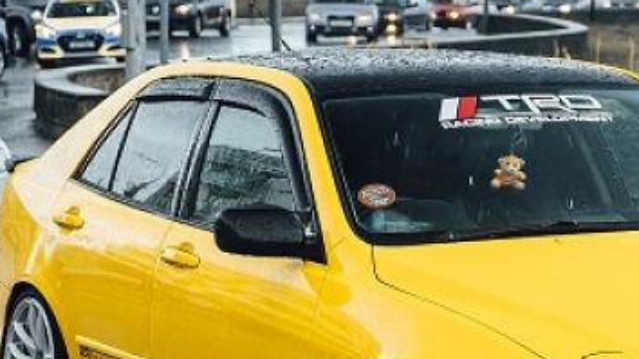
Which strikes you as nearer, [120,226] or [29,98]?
[120,226]

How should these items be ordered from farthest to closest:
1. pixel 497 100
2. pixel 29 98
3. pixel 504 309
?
pixel 29 98 > pixel 497 100 > pixel 504 309

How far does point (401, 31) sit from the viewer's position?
217ft

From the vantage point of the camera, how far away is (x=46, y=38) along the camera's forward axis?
1949 inches

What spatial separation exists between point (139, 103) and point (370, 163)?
162 centimetres

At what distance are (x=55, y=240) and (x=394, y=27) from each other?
53.1 metres

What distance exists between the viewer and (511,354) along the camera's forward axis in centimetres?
631

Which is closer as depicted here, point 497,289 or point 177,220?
point 497,289

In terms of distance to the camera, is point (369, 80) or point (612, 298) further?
point (369, 80)

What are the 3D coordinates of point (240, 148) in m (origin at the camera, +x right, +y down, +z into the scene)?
(-0.24, -0.10, 8.08)

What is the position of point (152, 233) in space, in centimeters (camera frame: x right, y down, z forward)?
(-53, 17, 824)

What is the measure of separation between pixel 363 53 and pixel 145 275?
1.12m

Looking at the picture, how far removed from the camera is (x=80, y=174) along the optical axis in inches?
361

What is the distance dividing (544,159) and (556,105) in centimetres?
24

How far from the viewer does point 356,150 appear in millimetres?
7591

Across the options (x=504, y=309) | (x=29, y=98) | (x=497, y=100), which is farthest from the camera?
(x=29, y=98)

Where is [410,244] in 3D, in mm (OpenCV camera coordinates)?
(253, 181, 7197)

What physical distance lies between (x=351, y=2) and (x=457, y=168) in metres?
54.1

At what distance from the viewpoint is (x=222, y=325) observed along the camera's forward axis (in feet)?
24.9

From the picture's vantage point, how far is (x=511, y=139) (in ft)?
25.2

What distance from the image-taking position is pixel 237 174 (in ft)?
26.3

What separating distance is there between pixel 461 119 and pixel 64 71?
25586 mm

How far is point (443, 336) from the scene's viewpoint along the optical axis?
6533 mm
